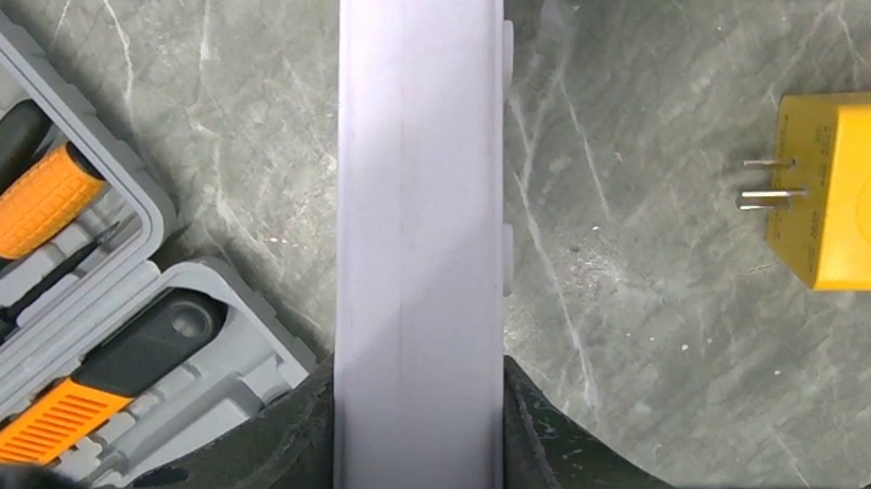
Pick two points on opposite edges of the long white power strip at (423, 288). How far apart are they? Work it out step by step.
Physical size ≈ 2.8 cm
Opposite edges: (339, 287), (502, 289)
Size in pixels = sqrt((502 - 339)^2 + (289 - 287)^2) = 163 px
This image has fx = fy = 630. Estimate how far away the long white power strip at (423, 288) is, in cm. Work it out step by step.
Depth = focal length * physical size / size in pixels = 630 * 2.8 / 163 = 10.8 cm
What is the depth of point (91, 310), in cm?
24.9
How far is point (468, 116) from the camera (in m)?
0.11
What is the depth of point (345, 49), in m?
0.11
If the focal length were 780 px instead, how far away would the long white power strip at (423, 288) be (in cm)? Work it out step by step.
Depth = focal length * physical size / size in pixels = 780 * 2.8 / 163 = 13.4 cm
